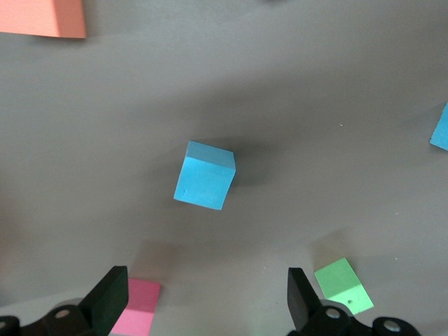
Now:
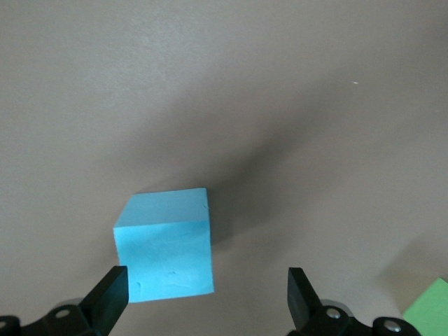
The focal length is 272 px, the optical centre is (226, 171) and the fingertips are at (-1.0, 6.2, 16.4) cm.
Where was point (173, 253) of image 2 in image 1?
[210, 181]
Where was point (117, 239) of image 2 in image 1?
[184, 163]
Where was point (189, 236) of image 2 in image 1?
[221, 175]
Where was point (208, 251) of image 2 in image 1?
[227, 187]
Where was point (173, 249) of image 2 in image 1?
[211, 179]
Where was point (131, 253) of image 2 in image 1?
[187, 173]
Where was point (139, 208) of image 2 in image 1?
[197, 150]
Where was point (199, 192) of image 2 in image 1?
[230, 154]
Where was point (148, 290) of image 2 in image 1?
[187, 196]
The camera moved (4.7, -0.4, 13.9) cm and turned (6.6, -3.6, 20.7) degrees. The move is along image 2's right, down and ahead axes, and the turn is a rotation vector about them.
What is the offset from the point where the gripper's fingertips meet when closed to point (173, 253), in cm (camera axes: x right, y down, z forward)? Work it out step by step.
Same point in image 1: (210, 181)
Lens distortion: small
Without the rotation = (210, 181) rotated by (-6.6, 3.6, -20.7) degrees = (237, 214)
Disparity in x = 237 - 173 = 64 px
Pixels from centre = 237 - 226 = 11 px
Depth = (focal length * move right - pixels from centre * move ahead) / disparity = (272 * 4.7 - 11 * 13.9) / 64 = (1278.4 - 152.9) / 64 = 1125.5 / 64 = 17.6 cm
Right of the camera = (x - centre x) * depth / focal length = (173 - 226) * 17.6 / 272 = -3.4 cm
Down from the camera = (y - centre y) * depth / focal length = (253 - 171) * 17.6 / 272 = 5.3 cm
Offset = (right, down, depth) - fingertips = (-3.4, 5.3, 17.6) - (-1.0, 6.2, 16.4) = (-2.4, -0.9, 1.2) cm
Is that point where the fingertips would close? maybe
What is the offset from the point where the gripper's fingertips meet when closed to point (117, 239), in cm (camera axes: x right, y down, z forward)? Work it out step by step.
Same point in image 1: (184, 163)
Lens distortion: small
Without the rotation = (184, 163) rotated by (-6.6, 3.6, -20.7) degrees = (206, 206)
Disparity in x = 206 - 117 = 89 px
Pixels from centre = 206 - 226 = -20 px
Depth = (focal length * move right - pixels from centre * move ahead) / disparity = (272 * 4.7 - (-20) * 13.9) / 89 = (1278.4 - (-278)) / 89 = 1556.4 / 89 = 17.5 cm
Right of the camera: about -7.1 cm
Down from the camera: about 4.5 cm
Offset = (right, down, depth) - fingertips = (-7.1, 4.5, 17.5) - (-1.0, 6.2, 16.4) = (-6.1, -1.7, 1.1) cm
Is that point where the fingertips would close? no
